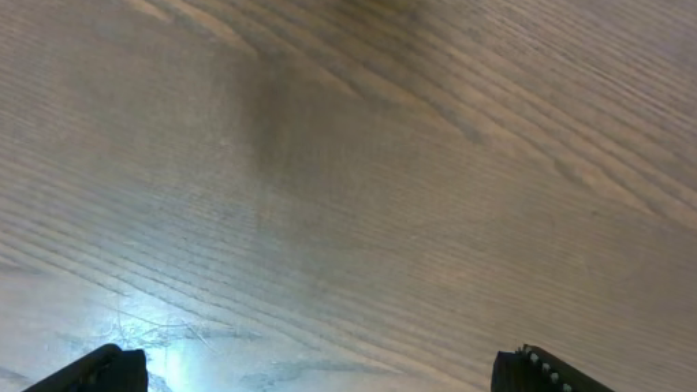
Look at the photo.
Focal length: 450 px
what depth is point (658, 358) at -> 38.0 cm
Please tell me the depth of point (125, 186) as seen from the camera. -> 28.3 cm
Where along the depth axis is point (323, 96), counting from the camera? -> 31.6 cm
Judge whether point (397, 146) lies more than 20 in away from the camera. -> no
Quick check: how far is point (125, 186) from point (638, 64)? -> 40.8 cm
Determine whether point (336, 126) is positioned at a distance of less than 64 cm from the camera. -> yes
